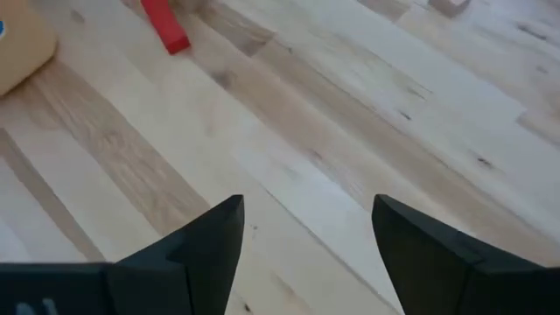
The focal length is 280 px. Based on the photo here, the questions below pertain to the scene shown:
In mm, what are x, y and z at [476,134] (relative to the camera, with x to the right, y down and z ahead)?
(180, -23, 263)

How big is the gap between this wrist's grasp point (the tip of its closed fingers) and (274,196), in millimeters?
142

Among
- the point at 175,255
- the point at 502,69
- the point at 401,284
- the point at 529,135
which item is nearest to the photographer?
the point at 175,255

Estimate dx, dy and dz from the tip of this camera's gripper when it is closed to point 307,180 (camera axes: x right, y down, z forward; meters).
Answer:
(0.011, 0.000, 0.144)

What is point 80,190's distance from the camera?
25.7 cm

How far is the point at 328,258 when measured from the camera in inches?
9.09

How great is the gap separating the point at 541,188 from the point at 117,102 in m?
0.402

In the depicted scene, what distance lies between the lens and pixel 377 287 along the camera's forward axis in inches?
8.75

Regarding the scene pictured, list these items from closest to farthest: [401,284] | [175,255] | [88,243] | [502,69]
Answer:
1. [175,255]
2. [401,284]
3. [88,243]
4. [502,69]

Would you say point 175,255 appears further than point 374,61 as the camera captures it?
No

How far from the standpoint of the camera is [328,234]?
0.237 meters

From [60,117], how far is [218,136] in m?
0.163

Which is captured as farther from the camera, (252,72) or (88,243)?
(252,72)

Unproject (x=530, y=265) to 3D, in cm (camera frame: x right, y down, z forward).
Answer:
(5.2, 2.2, 6.0)

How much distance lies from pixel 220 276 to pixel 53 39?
357 mm

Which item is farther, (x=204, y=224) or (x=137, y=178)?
(x=137, y=178)

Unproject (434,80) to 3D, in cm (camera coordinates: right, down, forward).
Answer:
(15.2, -8.0, 28.4)

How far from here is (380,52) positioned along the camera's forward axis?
298 millimetres

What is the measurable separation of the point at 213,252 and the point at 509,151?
0.954ft

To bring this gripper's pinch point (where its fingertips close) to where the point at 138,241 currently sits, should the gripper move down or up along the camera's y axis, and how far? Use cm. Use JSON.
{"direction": "down", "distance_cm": 5.1}

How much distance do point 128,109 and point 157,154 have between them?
6.1 cm

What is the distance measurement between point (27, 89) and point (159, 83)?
140 mm

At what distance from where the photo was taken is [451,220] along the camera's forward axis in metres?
0.237

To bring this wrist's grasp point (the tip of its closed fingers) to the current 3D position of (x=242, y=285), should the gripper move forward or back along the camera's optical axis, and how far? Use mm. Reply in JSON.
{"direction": "forward", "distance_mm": 117}

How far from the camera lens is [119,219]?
0.809 feet

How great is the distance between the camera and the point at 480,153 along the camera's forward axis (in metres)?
0.257

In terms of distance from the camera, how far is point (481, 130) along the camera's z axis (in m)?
0.264
